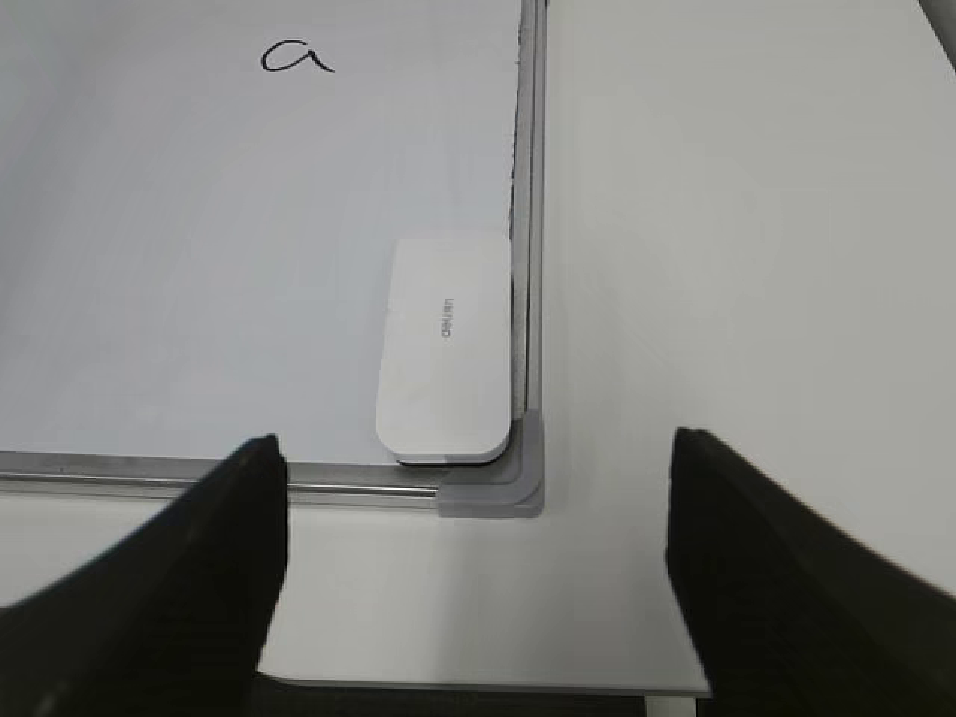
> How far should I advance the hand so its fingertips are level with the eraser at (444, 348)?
Approx. 215 millimetres
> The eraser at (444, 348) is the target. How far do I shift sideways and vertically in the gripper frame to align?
Left 11 millimetres / down 79 millimetres
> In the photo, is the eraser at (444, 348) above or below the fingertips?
Above
